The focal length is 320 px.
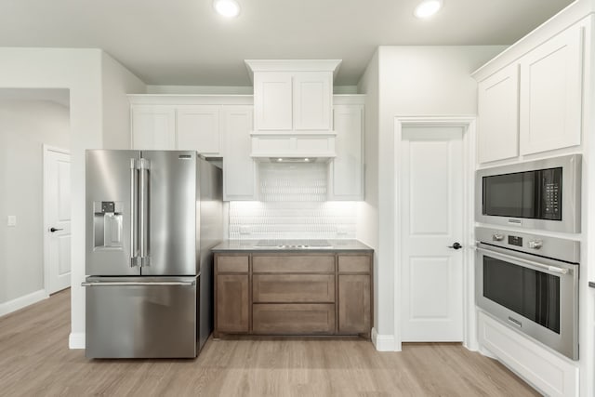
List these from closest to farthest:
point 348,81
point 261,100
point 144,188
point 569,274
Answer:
1. point 569,274
2. point 144,188
3. point 261,100
4. point 348,81

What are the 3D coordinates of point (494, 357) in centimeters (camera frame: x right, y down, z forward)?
(169, 137, 275)

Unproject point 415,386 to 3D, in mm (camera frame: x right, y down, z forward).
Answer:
(869, 1388, 2361)

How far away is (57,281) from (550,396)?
579cm

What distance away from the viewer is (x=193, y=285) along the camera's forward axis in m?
2.72

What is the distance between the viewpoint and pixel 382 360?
2.74 m

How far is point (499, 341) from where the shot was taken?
2547mm

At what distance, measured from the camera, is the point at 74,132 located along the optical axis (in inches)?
117

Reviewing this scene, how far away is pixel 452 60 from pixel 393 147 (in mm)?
950

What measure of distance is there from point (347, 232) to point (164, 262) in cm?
204

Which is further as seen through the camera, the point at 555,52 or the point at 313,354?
the point at 313,354

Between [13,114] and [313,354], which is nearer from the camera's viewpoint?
[313,354]

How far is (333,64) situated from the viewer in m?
3.19

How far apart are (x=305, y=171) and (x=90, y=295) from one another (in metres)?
2.42

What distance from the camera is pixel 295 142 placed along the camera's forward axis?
10.4ft

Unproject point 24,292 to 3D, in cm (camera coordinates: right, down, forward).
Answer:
(-353, 122, 414)

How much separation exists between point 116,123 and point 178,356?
229 cm

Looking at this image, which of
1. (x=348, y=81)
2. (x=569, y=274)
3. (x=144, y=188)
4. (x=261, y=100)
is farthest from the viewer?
(x=348, y=81)

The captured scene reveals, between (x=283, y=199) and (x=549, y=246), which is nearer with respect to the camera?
(x=549, y=246)

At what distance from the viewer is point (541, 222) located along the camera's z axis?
206cm

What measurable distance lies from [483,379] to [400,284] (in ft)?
2.97

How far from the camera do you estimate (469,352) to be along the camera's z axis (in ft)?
9.37

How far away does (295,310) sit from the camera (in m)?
3.08
